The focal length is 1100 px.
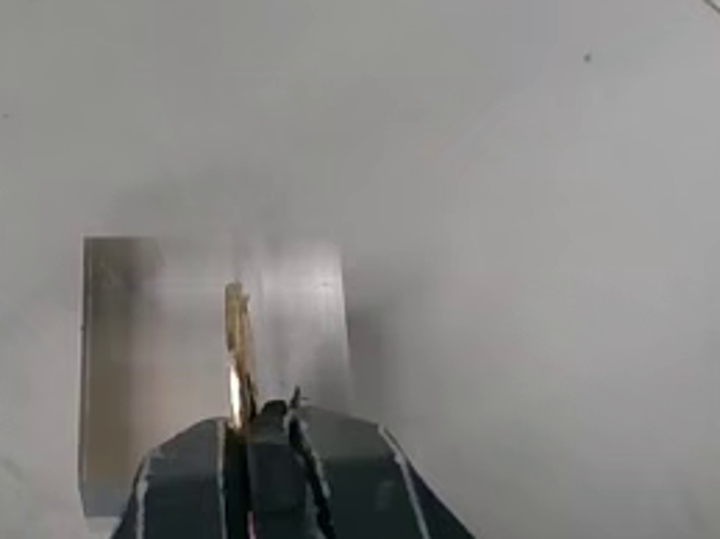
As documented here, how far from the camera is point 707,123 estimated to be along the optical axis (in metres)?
0.171

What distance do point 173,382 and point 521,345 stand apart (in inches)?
1.76

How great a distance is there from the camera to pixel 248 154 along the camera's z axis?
150mm

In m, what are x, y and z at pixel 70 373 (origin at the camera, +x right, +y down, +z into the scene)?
(-0.034, 0.012, 0.128)

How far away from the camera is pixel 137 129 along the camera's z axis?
14.8 cm

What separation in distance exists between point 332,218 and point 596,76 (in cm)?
4.9

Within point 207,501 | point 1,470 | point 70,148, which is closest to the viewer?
point 207,501

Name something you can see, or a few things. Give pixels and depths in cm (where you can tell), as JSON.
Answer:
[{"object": "small gold coin", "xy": [237, 332], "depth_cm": 11.9}, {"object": "small clear square case", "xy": [168, 370]}]

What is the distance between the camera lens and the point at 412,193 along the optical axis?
152mm

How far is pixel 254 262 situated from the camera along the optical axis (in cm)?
13.6

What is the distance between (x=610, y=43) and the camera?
0.576ft

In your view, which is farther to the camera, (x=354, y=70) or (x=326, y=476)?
(x=354, y=70)

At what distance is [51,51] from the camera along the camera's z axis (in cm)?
15.3

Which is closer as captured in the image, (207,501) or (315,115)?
(207,501)

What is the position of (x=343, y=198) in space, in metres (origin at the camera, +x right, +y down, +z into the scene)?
(-0.003, -0.009, 0.149)

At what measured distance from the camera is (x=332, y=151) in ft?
0.502

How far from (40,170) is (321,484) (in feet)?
0.270

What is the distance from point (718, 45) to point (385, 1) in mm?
50
